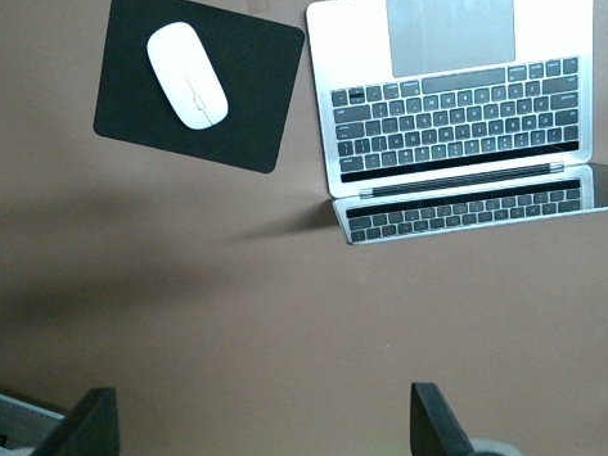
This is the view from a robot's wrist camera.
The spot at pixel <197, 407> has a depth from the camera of 649 millimetres.
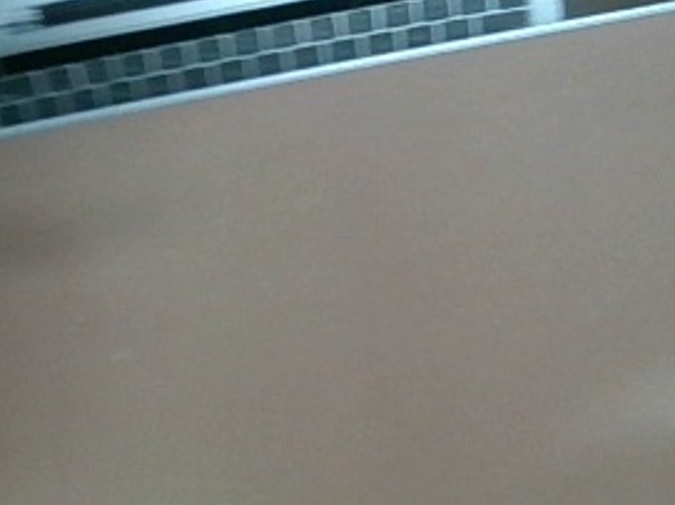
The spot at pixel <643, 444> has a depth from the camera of 656 millimetres.
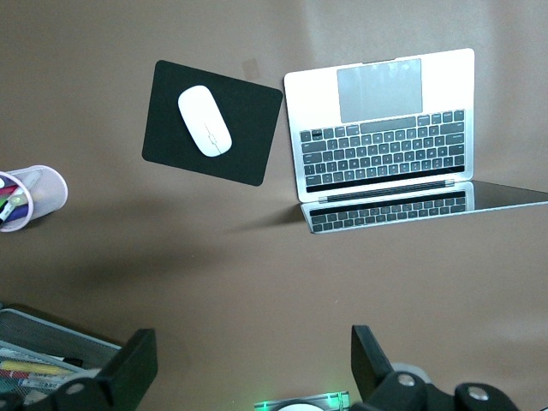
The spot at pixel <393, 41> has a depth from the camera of 515 millimetres.
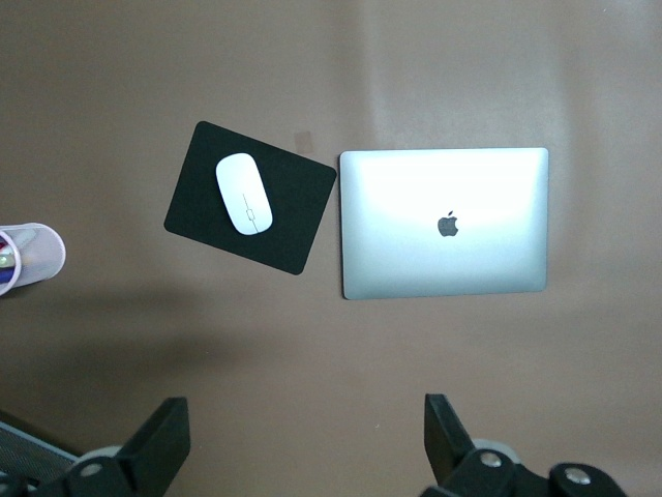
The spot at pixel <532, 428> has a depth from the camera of 623 millimetres.
